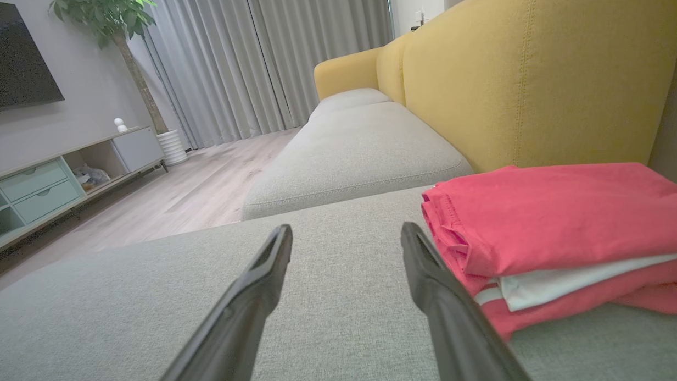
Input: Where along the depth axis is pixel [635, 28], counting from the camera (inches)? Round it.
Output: 16 in
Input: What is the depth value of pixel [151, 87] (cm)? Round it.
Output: 327 cm
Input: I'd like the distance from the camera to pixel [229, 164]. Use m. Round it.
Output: 2.52 m
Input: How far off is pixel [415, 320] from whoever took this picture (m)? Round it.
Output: 0.20 m
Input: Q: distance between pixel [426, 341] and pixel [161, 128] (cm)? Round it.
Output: 363 cm
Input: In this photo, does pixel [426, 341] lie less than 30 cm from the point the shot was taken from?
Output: Yes
